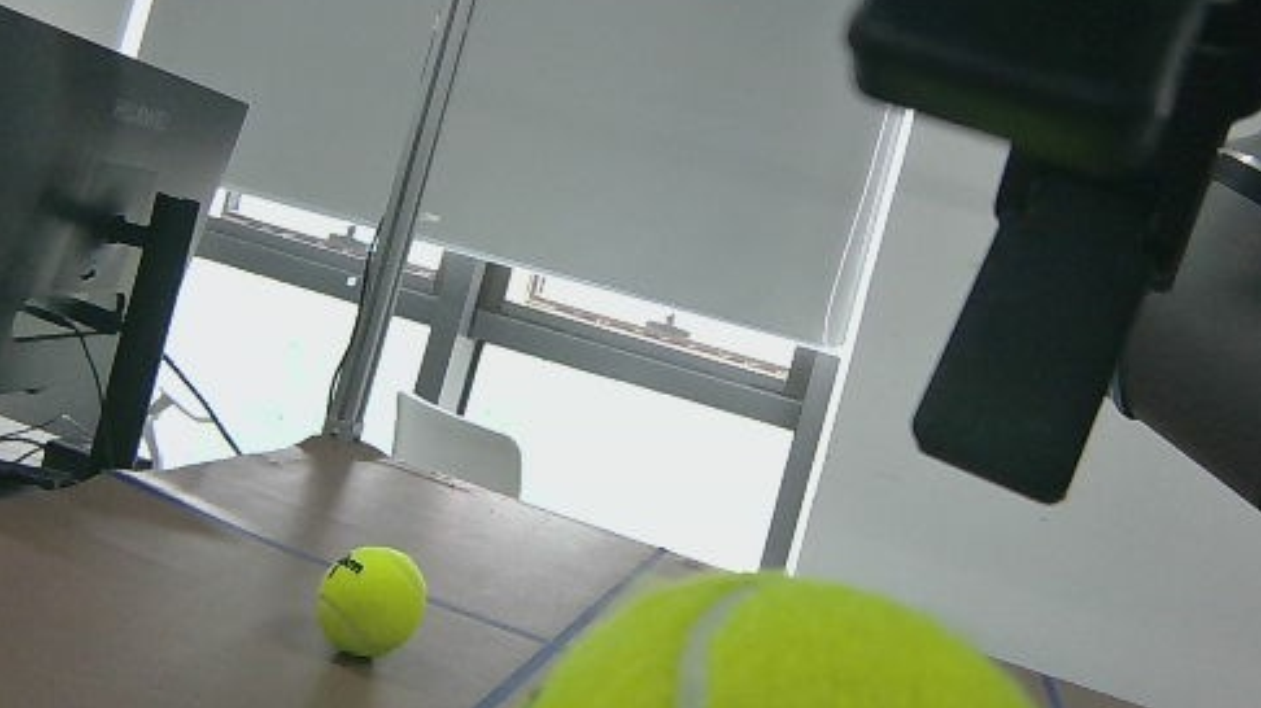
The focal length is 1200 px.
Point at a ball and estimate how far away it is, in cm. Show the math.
Pixel: (372, 600)
Endpoints: (372, 548), (372, 657)
Size in pixels = 657 - 548 = 109 px
Actual size ≈ 6.6 cm
Distance from the camera = focal length * actual size / size in pixels = 1200 * 6.6 / 109 = 72.7 cm
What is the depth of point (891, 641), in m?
0.135
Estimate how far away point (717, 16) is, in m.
2.554
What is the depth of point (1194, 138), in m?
0.170
